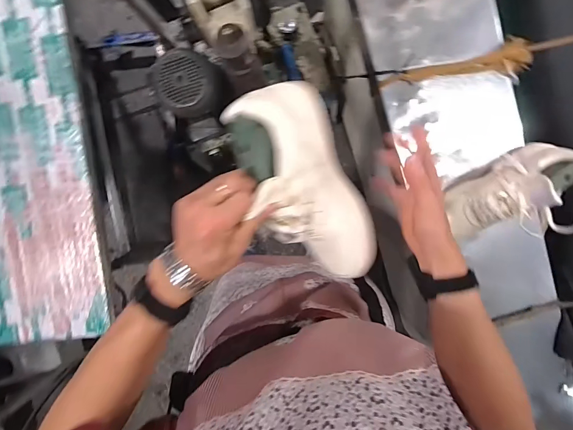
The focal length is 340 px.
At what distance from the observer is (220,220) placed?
1.133ft

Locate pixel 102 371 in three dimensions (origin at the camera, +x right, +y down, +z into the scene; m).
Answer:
(-0.186, 0.158, 0.348)

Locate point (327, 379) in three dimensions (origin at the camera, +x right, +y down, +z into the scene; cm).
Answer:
(3.8, 15.1, 31.6)

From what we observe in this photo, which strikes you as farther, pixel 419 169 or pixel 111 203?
pixel 111 203

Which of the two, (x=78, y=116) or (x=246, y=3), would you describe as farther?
(x=78, y=116)

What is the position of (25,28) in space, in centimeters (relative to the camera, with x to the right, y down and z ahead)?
(-49.8, -35.6, 65.7)

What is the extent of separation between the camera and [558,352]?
70.3cm

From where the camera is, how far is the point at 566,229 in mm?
539

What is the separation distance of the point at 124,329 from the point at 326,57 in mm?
1258

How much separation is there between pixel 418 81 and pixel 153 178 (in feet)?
3.963

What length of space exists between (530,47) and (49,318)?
1.069 metres

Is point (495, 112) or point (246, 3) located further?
point (495, 112)

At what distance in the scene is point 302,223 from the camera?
384mm

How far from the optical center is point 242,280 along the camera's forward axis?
71.4 centimetres

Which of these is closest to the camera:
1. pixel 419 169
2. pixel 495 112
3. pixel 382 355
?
pixel 382 355

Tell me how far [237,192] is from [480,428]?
1.223 feet

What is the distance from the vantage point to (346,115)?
1.305 metres

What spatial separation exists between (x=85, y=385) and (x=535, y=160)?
0.717 m

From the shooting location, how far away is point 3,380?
4.060ft

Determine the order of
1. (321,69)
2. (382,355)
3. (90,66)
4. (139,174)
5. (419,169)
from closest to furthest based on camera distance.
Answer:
(382,355) < (419,169) < (321,69) < (90,66) < (139,174)

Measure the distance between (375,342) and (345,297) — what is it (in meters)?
0.210

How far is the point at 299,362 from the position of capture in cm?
37.1

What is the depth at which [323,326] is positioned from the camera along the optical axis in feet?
1.362
